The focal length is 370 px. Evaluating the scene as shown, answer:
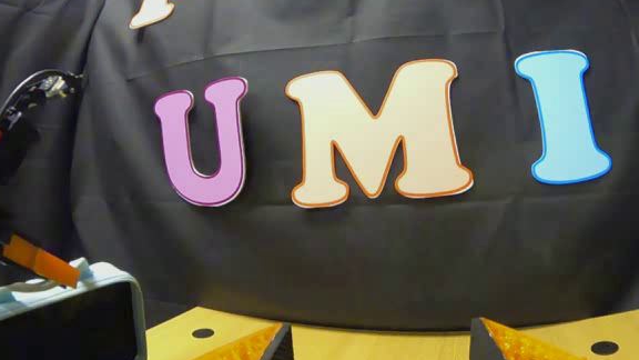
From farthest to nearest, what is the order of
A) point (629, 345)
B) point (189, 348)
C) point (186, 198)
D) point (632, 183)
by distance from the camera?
point (186, 198) → point (189, 348) → point (632, 183) → point (629, 345)

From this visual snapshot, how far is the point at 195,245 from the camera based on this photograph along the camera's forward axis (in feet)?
2.742

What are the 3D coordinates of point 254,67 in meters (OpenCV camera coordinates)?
(-0.157, -0.289, 0.771)

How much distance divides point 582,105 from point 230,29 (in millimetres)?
840

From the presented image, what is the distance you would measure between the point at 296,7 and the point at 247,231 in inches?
23.64

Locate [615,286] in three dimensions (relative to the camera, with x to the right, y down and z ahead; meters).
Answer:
(0.637, 0.282, 0.549)

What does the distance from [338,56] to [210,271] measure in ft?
2.129

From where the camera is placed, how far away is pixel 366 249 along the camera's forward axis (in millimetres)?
705

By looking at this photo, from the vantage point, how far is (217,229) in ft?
2.652

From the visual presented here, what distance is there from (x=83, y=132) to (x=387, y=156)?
96.2cm

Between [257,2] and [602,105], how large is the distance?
0.850 meters

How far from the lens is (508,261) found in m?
0.616

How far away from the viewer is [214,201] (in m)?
0.796

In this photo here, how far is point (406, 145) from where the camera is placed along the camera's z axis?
68.0 centimetres

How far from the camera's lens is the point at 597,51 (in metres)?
0.535

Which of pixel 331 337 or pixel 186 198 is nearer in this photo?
pixel 331 337

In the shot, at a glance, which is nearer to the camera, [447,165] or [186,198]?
[447,165]

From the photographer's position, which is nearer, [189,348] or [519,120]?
[519,120]

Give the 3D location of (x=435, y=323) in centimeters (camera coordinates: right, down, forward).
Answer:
(23.6, 35.4, 67.6)

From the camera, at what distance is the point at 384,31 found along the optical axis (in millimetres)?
698

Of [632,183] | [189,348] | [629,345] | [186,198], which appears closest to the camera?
[629,345]

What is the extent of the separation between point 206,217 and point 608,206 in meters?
0.892

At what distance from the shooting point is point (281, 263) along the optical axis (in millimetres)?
769
